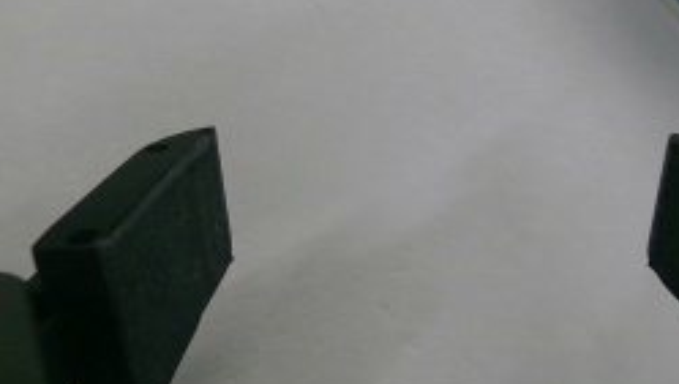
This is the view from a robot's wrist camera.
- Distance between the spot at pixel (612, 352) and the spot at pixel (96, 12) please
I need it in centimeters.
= 15.3
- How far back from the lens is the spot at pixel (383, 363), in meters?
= 0.124
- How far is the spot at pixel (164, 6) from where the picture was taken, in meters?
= 0.163
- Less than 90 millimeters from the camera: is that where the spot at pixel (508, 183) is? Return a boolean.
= false
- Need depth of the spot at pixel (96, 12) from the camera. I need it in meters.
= 0.159
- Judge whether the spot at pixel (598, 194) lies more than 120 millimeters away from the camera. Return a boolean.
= true
